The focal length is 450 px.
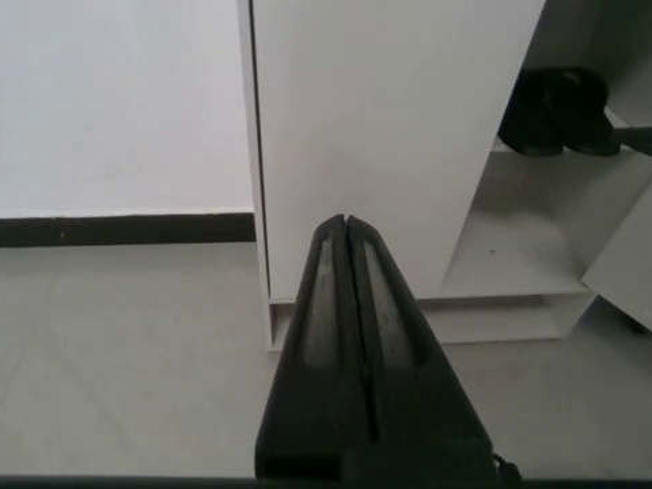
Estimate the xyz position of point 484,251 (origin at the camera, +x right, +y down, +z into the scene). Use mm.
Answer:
(215, 11, 611)

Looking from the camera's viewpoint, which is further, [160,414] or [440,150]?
[160,414]

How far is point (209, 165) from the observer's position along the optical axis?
2.072 ft

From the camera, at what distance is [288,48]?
1.052 ft

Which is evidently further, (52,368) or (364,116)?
(52,368)

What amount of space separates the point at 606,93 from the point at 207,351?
0.584m

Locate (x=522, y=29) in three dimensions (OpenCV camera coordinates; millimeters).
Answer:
(146, -161, 335)

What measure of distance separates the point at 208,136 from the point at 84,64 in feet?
0.557

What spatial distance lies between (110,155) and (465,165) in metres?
0.475

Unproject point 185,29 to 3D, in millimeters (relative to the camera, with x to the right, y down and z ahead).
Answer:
(-168, -255, 515)

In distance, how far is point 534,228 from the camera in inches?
25.19

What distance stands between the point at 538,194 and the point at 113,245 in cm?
66.8

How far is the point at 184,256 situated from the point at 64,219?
187 mm

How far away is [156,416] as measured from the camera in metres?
0.544

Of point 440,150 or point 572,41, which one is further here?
point 572,41

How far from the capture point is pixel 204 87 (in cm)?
56.0

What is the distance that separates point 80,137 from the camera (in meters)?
0.583

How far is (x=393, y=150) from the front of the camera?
395mm

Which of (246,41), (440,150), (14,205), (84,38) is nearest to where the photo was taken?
(246,41)

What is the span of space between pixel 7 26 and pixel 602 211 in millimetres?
743

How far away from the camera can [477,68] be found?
352 millimetres

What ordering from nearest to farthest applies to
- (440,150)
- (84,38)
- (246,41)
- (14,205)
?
(246,41), (440,150), (84,38), (14,205)

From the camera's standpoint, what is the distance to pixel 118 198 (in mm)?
650
